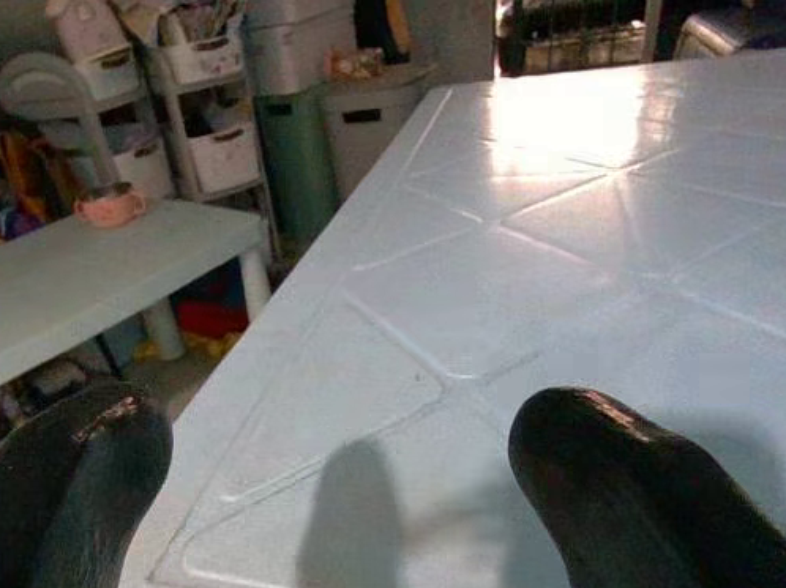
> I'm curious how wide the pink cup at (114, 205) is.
0.075 m.
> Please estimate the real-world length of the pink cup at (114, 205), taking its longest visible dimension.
0.129 m.
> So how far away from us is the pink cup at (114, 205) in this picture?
1.186 m.
